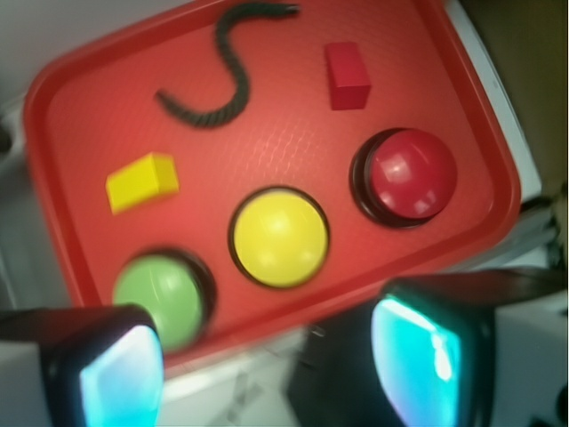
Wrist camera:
The spot at [286, 400] lies at roughly 25.3 centimetres from the camera.
The direct distance between the spot at [268, 28] and the spot at [469, 25] works out to 21.9 centimetres.
As far as I can tell, the spot at [469, 25] is 28.8 centimetres from the camera.
The distance between the lens and the spot at [368, 92] is 25.1 centimetres.
The spot at [445, 221] appears at a camera distance of 26.1 centimetres.
In this image, the depth of the spot at [268, 28] is roughly 26.9 centimetres.
The distance from the spot at [329, 339] to the spot at [368, 92] is 21.3 centimetres.
